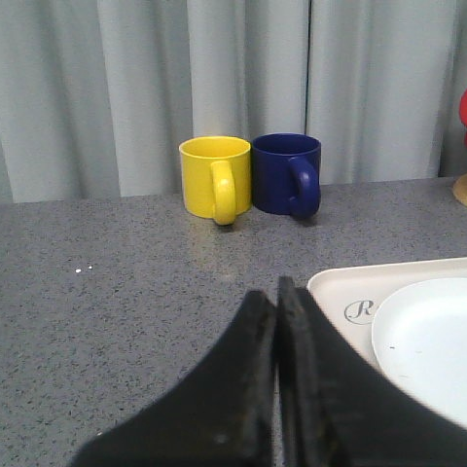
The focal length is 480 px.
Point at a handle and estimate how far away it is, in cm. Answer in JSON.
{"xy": [221, 169], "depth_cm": 54.6}
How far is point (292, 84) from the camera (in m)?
0.62
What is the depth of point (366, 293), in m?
0.45
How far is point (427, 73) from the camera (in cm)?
63.5
